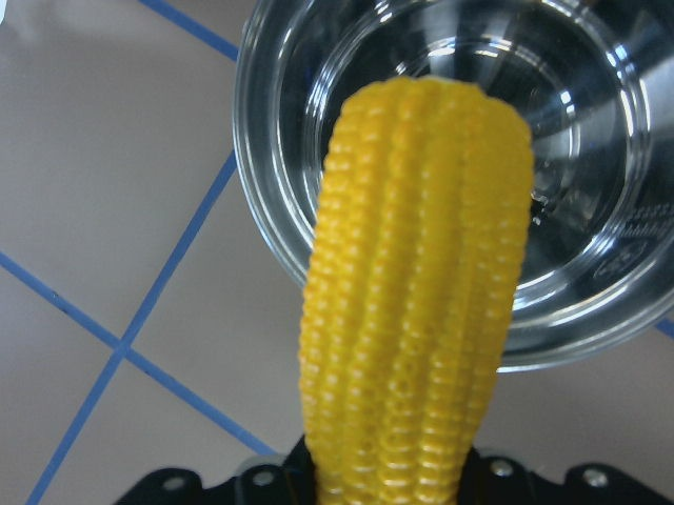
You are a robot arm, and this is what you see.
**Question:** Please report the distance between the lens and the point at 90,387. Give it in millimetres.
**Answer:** ~395 millimeters

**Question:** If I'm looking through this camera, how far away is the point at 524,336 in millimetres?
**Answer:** ~226 millimeters

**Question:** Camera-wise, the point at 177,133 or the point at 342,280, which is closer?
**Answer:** the point at 342,280

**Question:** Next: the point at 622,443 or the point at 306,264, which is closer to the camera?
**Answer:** the point at 306,264

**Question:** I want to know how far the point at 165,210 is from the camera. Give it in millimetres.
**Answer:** ~382 millimeters

